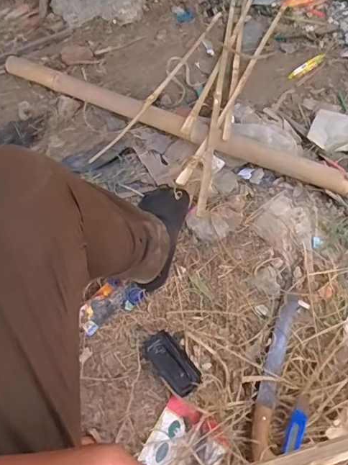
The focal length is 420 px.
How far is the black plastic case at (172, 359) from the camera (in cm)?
71.4
